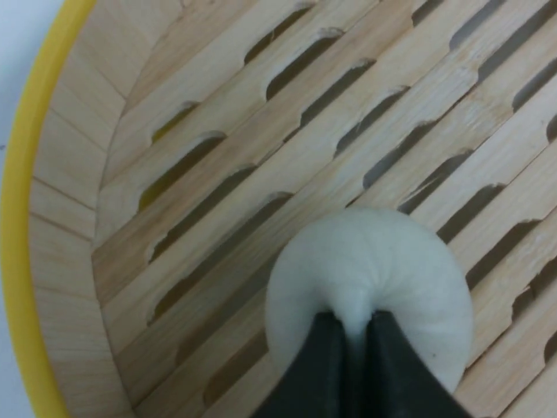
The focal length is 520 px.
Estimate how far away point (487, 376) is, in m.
0.147
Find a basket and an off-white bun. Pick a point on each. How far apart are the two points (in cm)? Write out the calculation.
Basket: at (224, 118), depth ≈ 16.8 cm
Off-white bun: at (364, 265), depth ≈ 12.2 cm
Difference across the image ≈ 6.0 cm
Depth difference = 16.8 − 12.2 = 4.6 cm
Straight-line distance = √(difference across the image² + depth difference²) = √(6.0² + 4.6²) = 7.6 cm
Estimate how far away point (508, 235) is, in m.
0.158
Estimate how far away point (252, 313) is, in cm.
15.3
